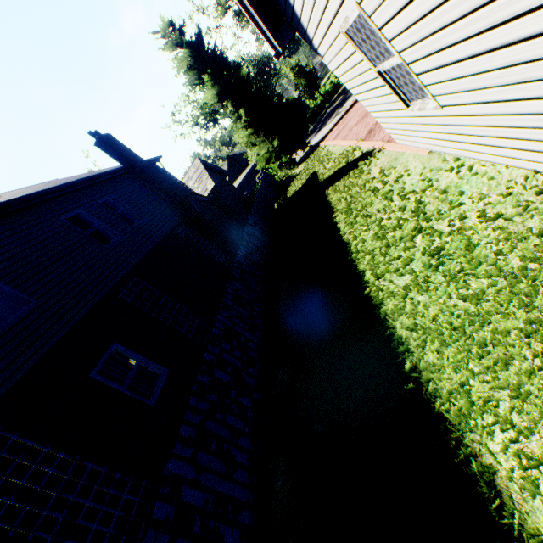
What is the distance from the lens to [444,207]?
379cm

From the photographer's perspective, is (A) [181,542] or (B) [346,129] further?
(B) [346,129]

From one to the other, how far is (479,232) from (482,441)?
2209 mm

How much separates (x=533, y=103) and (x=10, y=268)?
9.46 metres

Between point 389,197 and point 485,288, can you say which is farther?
point 389,197

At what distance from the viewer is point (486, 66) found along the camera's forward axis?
88.9 inches

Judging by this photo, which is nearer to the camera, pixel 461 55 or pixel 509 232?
pixel 461 55

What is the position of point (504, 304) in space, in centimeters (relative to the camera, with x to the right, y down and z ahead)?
(202, 28, 235)

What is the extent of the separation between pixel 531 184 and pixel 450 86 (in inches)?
53.7

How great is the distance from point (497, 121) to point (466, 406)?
276 centimetres

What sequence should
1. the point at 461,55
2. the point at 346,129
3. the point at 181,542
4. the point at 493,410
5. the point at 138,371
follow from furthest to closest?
the point at 346,129 → the point at 138,371 → the point at 181,542 → the point at 461,55 → the point at 493,410

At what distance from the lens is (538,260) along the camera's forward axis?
235 centimetres

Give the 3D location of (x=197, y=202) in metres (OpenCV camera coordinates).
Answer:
(-4.04, -3.76, 14.76)

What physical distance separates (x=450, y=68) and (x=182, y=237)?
11.5 metres

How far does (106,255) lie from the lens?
8711 millimetres

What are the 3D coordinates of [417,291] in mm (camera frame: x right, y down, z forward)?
(1674, 228, 3105)

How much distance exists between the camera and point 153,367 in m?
7.16

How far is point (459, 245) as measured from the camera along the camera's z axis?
3.16 m

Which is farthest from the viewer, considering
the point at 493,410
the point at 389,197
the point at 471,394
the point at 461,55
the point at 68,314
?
the point at 68,314

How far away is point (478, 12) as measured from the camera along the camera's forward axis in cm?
190

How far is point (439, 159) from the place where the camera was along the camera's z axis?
4.63 m

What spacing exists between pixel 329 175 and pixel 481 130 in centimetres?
712

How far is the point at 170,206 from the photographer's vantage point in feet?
45.0
